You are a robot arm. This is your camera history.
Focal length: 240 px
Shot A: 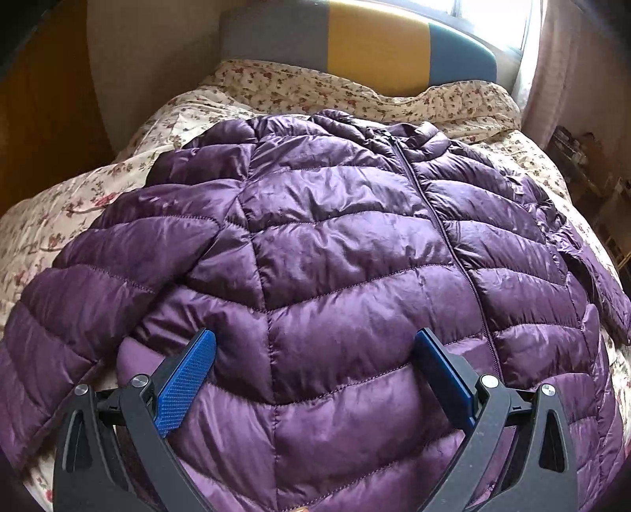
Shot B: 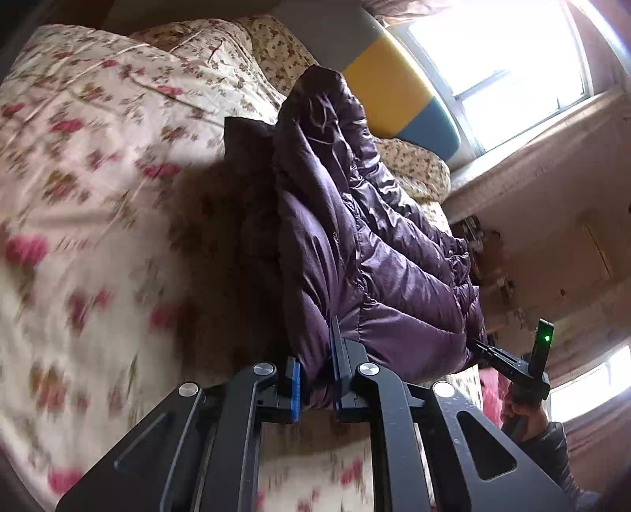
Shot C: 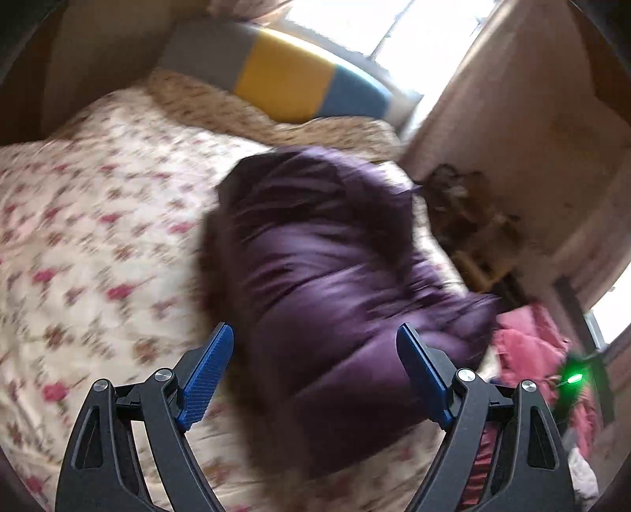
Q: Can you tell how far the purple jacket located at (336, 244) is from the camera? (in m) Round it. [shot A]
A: 0.14
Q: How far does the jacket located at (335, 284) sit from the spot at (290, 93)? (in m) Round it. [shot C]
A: 0.97
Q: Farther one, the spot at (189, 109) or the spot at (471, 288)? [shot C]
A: spot at (471, 288)
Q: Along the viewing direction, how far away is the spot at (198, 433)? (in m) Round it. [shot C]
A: 0.15
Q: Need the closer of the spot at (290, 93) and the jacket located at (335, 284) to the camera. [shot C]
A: jacket located at (335, 284)
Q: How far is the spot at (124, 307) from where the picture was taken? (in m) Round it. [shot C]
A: 0.18
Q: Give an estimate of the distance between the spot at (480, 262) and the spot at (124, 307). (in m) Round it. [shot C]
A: 2.07
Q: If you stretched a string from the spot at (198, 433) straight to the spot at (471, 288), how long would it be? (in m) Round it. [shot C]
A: 1.67
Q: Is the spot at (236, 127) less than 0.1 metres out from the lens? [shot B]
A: no
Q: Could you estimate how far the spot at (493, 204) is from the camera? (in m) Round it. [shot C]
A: 1.57
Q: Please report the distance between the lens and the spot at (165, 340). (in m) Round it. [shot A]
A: 0.10
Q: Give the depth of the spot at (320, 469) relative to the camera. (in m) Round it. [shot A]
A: 0.07
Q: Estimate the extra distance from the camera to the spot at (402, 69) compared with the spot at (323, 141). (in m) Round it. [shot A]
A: 0.39
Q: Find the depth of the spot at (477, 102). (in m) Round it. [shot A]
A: 0.64
